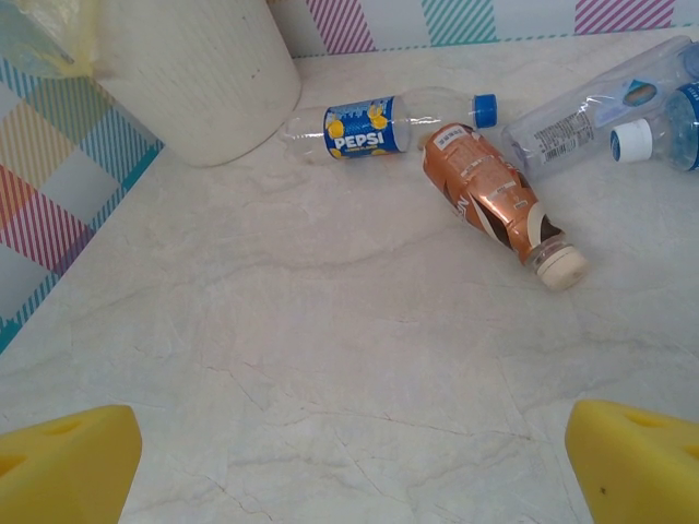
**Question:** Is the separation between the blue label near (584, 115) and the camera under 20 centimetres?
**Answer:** no

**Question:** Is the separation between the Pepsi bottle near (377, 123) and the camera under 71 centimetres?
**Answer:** yes

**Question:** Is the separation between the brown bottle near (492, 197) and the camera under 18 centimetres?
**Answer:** no

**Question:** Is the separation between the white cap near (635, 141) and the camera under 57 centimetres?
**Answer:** yes

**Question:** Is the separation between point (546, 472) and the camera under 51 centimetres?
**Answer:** yes

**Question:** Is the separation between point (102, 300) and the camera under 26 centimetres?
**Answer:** no

